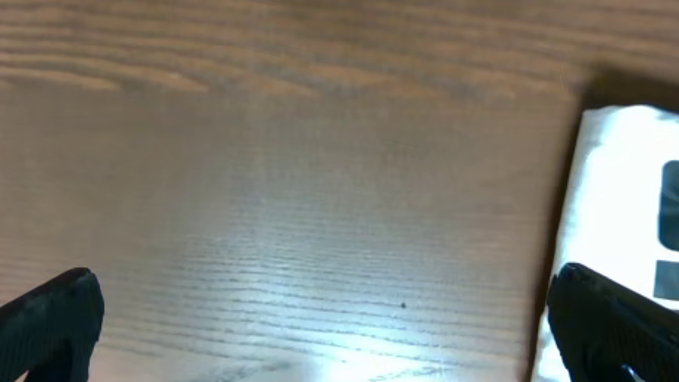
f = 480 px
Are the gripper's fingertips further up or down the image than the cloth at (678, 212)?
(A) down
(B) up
(A)

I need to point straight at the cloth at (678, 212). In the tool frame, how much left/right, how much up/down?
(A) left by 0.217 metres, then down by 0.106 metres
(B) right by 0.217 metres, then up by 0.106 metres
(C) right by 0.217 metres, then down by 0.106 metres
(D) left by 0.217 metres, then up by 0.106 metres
(C)

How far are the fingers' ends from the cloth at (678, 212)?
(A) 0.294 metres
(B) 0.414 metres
(A)

